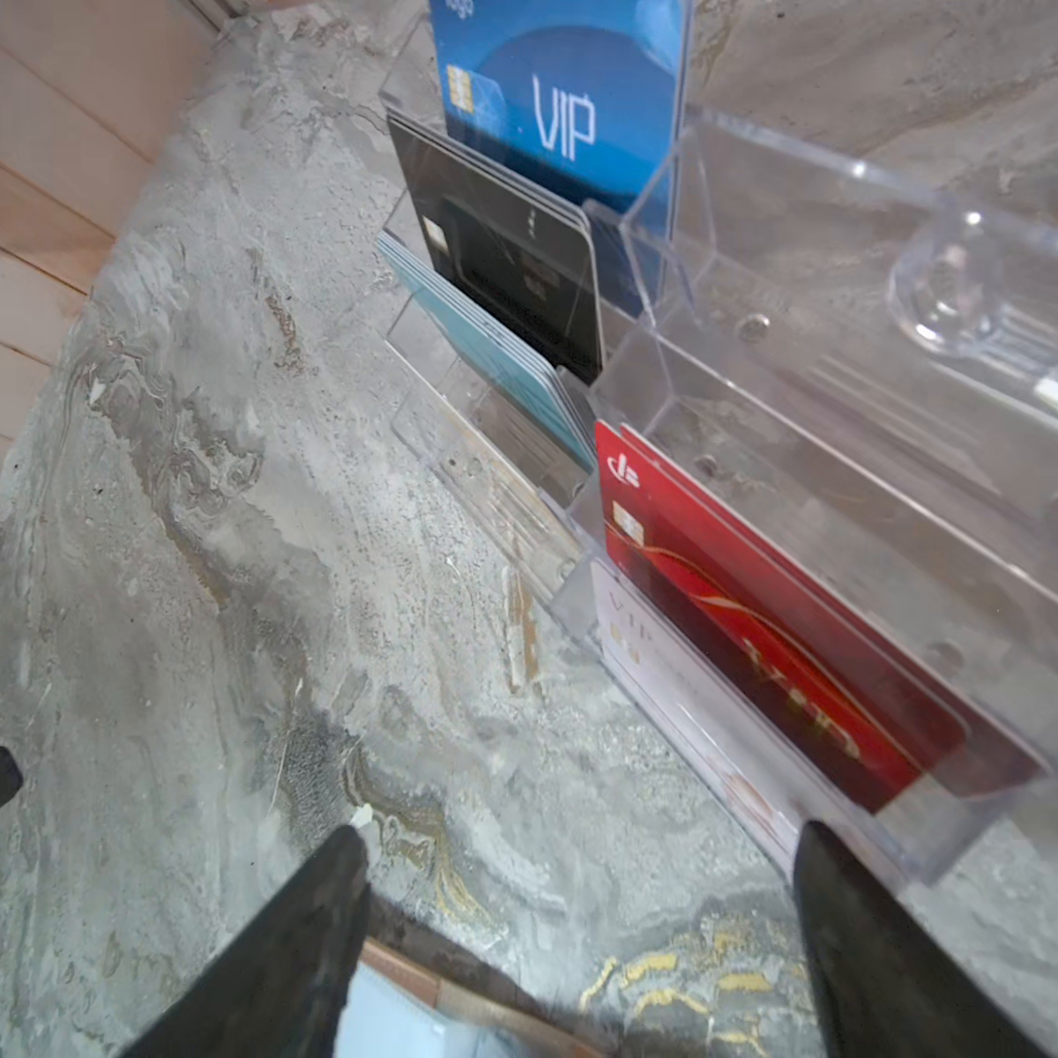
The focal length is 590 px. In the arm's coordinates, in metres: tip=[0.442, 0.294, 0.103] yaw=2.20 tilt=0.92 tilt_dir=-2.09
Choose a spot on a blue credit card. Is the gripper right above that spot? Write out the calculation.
Blue credit card: at (561, 78)
Spot straight below the gripper: (712, 810)
Error right in the picture ~ 0.008 m (measured in the arm's xy plane; from this camera angle, the point appears left of the landing spot)
Error up in the picture ~ 0.137 m
Picture right, in the arm's axes = (cos(yaw), sin(yaw)) = (cos(2.20), sin(2.20)) = (-0.589, 0.808)
Picture up, in the arm's axes = (-sin(yaw), cos(yaw)) = (-0.808, -0.589)
Move = error right * picture right + error up * picture up = 0.008 * (-0.589, 0.808) + 0.137 * (-0.808, -0.589) = (-0.115, -0.074) m
New position = tip + move = (0.442, 0.294) + (-0.115, -0.074) = (0.327, 0.220) m
Length of the move = sqrt((-0.115)**2 + (-0.074)**2) = 0.137 m
Lined up (within 0.02 m)? 0.137 >= 0.02, so no
